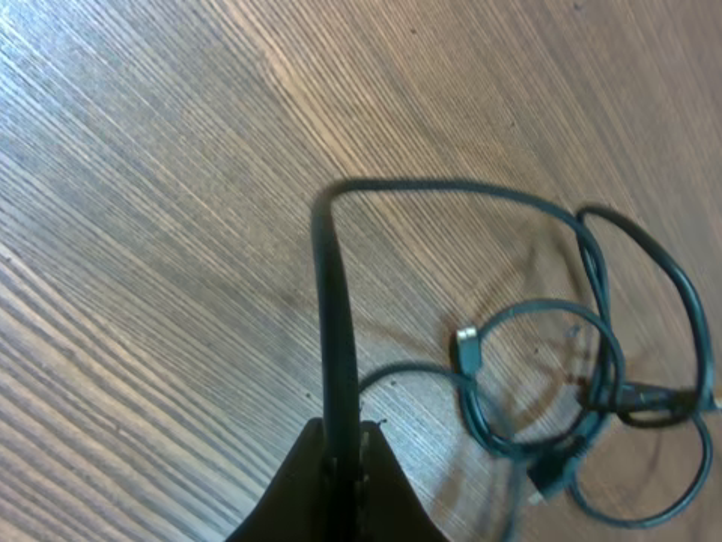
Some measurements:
**Question:** I'd like the distance from the camera to the surface at <652, 115>. Answer in m.
**Answer:** 0.323 m

**Question:** I'd like the distance from the camera to the surface at <704, 39>. Answer in m.
**Answer:** 0.333 m

**Question:** I'd like the distance from the camera to the surface at <470, 276>. Answer in m.
**Answer:** 0.280 m

**Question:** I'd like the distance from the camera to the surface at <339, 175>. Answer in m.
**Answer:** 0.234 m

